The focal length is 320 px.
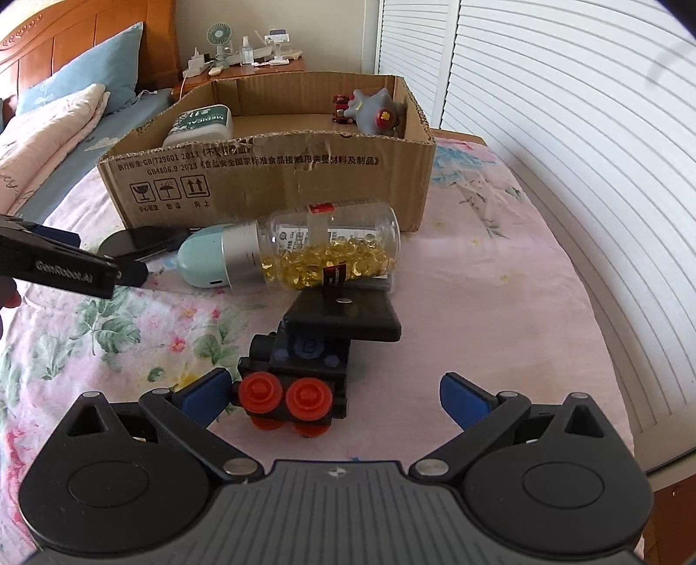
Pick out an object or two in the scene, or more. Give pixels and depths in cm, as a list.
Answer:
- capsule bottle (321,251): 16.4 cm
- cardboard box (269,174): 19.9 cm
- bedspread (479,282): 20.6 cm
- black toy train (300,373): 13.9 cm

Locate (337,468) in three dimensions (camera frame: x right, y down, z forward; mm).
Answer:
(0, 33, 56)

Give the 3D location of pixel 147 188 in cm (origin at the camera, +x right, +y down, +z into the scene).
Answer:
(-14.4, -8.3, 20.6)

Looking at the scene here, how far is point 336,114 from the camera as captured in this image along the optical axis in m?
0.34

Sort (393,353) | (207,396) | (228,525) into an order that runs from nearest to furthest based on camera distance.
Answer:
1. (228,525)
2. (207,396)
3. (393,353)

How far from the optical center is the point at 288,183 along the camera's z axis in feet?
0.67

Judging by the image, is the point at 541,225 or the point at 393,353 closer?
the point at 393,353

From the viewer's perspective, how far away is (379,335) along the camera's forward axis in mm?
137

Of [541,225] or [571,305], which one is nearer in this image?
[571,305]

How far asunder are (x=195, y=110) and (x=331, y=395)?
311 mm

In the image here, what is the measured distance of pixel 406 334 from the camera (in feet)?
0.59

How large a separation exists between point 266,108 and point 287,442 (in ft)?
1.33

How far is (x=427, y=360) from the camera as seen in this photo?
170 millimetres

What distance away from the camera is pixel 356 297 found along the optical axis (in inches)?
6.31

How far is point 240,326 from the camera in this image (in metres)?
0.18

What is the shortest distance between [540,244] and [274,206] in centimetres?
21.6

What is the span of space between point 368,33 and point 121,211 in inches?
55.70

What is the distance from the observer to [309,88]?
1.162ft
